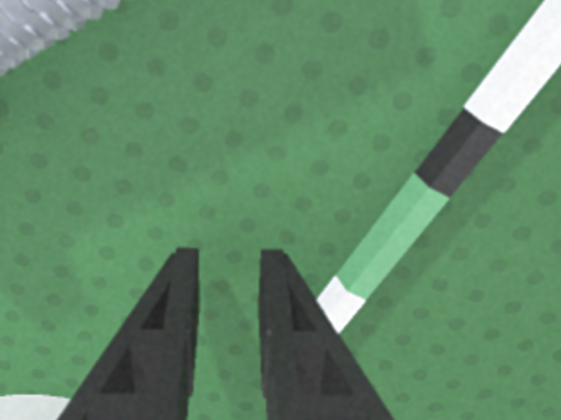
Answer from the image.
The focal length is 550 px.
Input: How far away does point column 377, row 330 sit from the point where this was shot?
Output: 0.136 metres
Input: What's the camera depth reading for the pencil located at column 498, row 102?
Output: 0.096 metres
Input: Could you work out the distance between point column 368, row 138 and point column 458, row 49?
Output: 0.023 metres
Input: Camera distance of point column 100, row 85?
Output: 0.102 metres
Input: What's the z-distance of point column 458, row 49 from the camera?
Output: 0.100 metres
